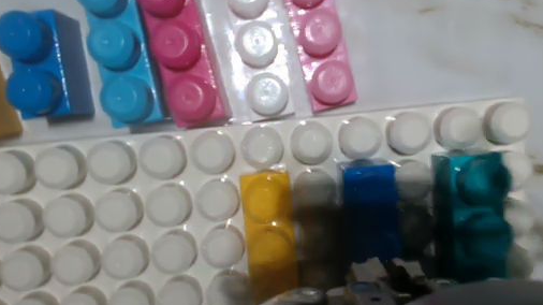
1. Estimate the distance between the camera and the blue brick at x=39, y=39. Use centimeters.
27.8
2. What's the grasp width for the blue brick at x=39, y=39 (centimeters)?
4.3
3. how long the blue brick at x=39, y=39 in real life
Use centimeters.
6.2
